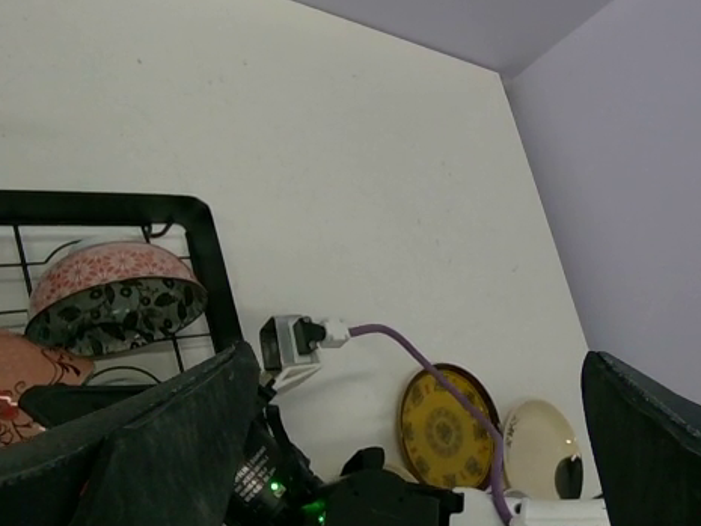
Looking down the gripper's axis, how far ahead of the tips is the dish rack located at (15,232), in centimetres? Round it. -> 22 cm
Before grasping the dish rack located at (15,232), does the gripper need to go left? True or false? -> True
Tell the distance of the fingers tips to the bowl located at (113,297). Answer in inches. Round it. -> 15 in
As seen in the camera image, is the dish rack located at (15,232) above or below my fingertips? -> Above
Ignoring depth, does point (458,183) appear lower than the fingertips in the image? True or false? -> False
